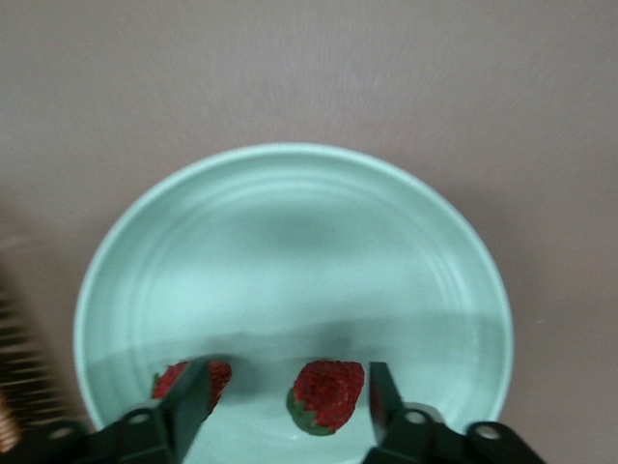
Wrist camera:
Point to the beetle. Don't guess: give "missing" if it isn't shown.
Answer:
missing
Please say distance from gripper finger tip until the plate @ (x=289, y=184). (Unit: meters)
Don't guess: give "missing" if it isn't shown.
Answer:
0.086
